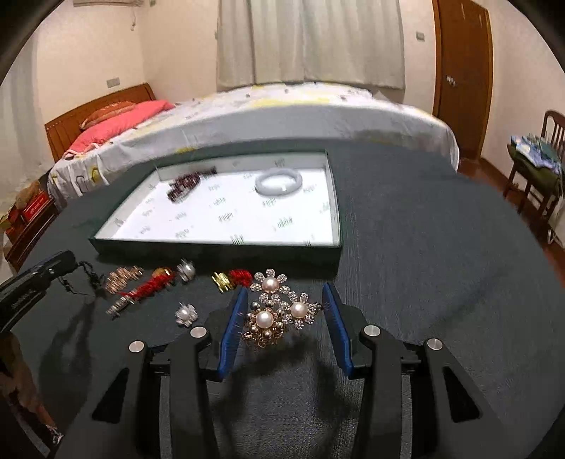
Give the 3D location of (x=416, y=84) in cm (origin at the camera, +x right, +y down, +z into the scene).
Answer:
(119.7, -138.4, 133.3)

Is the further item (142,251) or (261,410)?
(142,251)

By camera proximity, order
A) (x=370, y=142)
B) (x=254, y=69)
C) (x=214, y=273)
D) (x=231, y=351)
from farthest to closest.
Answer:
(x=254, y=69) → (x=370, y=142) → (x=214, y=273) → (x=231, y=351)

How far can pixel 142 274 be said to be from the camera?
0.671 ft

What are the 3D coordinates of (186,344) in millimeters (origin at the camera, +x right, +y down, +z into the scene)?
(-36, 39, 66)

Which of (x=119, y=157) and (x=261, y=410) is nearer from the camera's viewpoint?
(x=261, y=410)

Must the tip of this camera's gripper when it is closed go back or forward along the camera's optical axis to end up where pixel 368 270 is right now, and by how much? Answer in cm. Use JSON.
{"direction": "forward", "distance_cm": 5.9}

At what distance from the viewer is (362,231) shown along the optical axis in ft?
0.748

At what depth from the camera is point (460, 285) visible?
0.521 feet

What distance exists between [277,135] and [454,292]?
537 mm

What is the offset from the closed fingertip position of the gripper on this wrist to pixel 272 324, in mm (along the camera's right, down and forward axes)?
(-8, 12, -17)

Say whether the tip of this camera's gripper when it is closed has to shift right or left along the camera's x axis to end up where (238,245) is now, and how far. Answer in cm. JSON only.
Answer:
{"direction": "left", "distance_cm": 4.1}

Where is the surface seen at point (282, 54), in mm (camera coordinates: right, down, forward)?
(-26, -1502, 1322)

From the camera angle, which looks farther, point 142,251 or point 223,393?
point 142,251

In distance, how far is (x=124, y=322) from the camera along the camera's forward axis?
0.159 m

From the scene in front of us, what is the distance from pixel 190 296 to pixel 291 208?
15.5 centimetres

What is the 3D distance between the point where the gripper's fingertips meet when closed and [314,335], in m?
0.047

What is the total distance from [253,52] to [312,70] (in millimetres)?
536

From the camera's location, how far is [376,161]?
373 mm

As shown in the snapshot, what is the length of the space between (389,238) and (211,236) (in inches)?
7.83

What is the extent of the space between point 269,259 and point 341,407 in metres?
0.134

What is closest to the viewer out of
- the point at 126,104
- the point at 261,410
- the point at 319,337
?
the point at 261,410

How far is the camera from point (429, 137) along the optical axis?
1.546 ft

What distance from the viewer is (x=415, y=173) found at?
0.323 m

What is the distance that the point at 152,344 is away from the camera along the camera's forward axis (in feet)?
0.475

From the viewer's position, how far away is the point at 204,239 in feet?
0.779

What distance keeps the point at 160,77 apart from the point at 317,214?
2424mm
